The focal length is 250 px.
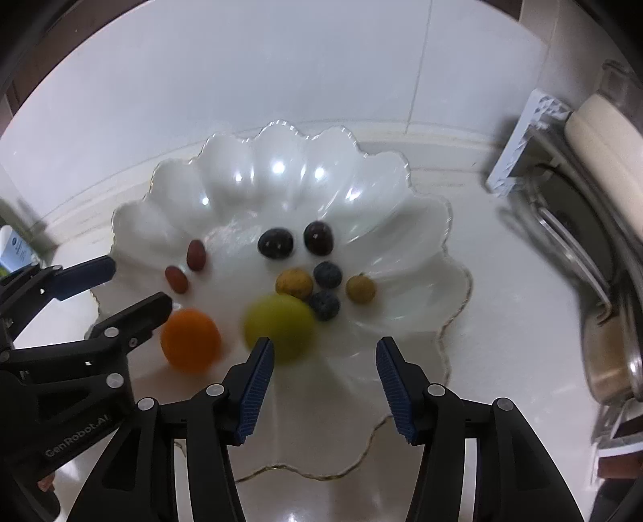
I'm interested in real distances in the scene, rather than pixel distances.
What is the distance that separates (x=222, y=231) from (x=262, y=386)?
17.6cm

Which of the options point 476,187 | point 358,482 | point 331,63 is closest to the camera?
point 358,482

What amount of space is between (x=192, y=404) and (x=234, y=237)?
7.17 inches

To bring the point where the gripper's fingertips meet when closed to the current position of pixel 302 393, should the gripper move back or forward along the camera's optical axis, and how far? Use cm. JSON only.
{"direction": "forward", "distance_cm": 3.2}

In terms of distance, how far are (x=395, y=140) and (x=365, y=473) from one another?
0.325 m

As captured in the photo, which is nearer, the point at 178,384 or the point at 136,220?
the point at 178,384

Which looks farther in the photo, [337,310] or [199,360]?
[337,310]

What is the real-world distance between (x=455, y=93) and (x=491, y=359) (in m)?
0.287

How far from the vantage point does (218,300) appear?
0.638 feet

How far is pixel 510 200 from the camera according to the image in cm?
27.4

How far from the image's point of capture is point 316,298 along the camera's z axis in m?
0.181

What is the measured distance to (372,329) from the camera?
173mm

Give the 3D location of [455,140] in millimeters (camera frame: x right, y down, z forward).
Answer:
(169, -176, 254)

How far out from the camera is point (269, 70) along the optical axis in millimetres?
168

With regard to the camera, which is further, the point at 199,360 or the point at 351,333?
the point at 351,333

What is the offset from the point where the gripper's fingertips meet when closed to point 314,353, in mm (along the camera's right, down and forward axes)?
(-9, 20, 45)

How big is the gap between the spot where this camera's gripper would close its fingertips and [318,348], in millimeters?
49

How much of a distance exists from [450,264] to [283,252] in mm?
126

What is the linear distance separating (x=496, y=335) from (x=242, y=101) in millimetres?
333

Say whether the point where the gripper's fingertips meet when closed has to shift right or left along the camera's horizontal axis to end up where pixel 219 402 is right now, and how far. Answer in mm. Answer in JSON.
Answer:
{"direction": "left", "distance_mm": 36}

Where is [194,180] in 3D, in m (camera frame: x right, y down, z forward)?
(-0.131, -0.096, 0.210)

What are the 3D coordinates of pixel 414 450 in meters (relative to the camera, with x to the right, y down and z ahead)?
(0.067, 0.133, 0.145)

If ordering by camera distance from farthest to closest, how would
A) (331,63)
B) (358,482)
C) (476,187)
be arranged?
(476,187) > (331,63) > (358,482)

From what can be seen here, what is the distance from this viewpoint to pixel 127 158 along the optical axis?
0.200m

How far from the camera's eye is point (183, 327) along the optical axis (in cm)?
14.2

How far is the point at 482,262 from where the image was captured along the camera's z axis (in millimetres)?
223

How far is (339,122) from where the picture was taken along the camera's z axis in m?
0.234
